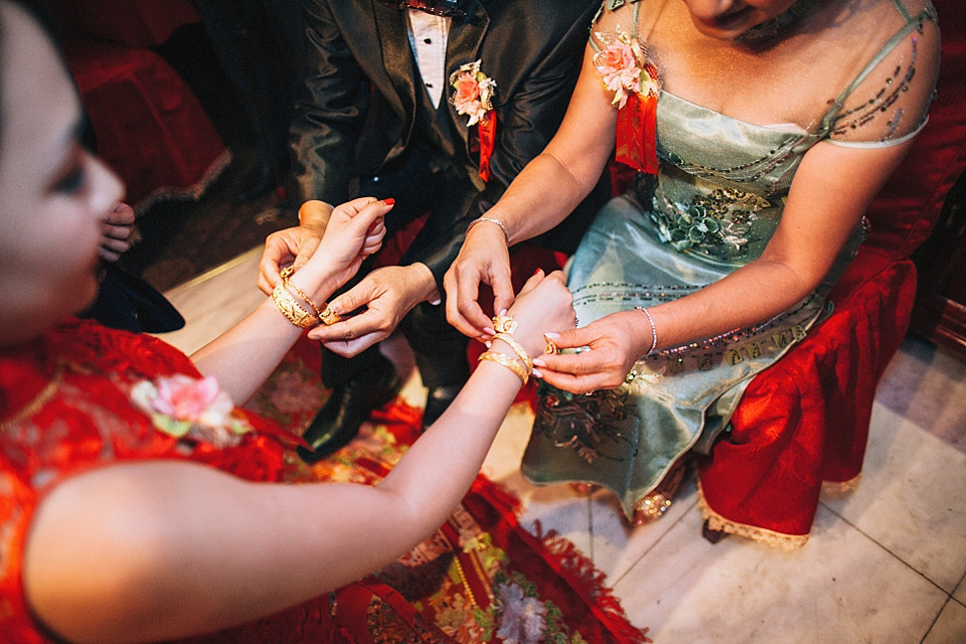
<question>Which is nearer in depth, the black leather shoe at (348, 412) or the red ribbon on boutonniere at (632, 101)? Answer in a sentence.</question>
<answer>Between the black leather shoe at (348, 412) and the red ribbon on boutonniere at (632, 101), the one that comes first in depth is the red ribbon on boutonniere.</answer>
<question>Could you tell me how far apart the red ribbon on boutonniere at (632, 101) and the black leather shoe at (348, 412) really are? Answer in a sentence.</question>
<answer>The red ribbon on boutonniere at (632, 101) and the black leather shoe at (348, 412) are 63.5 cm apart.</answer>
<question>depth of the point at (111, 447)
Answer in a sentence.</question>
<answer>The image puts the point at (111, 447) at a depth of 42.4 cm.</answer>
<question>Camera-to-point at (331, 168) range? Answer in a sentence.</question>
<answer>From where the picture was taken, the point at (331, 168) is about 97.9 cm away.</answer>
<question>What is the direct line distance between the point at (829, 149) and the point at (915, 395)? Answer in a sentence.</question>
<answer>The vector from the point at (829, 149) to the point at (915, 395) has a length of 62.2 cm.</answer>
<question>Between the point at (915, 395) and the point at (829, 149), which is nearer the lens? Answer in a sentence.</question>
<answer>Of the two, the point at (829, 149) and the point at (915, 395), the one nearest the camera is the point at (829, 149).</answer>
